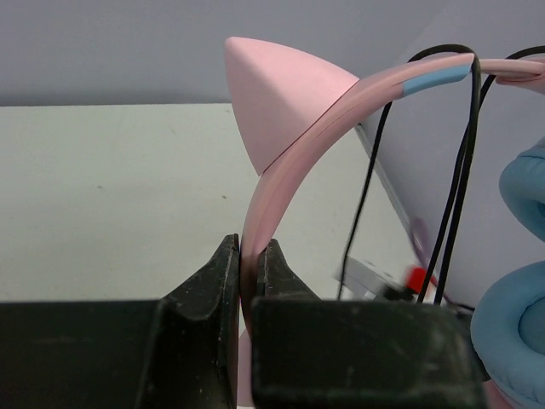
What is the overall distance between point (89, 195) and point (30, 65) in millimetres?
214

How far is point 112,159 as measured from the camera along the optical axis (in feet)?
1.87

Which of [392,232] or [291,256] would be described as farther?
[392,232]

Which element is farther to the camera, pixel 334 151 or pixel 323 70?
pixel 334 151

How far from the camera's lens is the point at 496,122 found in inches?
24.21

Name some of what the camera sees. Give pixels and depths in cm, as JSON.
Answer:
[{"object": "cat ear", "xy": [277, 98], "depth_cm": 11.0}, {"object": "pink headband", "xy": [281, 183], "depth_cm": 11.4}]

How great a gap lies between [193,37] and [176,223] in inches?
12.38

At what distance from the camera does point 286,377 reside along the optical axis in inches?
1.20

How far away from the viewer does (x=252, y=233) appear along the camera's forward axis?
0.392 feet

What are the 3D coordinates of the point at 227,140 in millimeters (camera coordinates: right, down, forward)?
(-78, -137, 679)

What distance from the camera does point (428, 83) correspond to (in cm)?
10.4

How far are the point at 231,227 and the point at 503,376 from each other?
47.9 cm

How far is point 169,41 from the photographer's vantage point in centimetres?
54.8

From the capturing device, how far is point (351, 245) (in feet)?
2.22

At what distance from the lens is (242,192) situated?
636 millimetres

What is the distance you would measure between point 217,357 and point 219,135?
640mm

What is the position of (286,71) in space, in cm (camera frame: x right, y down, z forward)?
(0.7, -4.6, 11.2)

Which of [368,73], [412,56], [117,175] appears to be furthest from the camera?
[368,73]
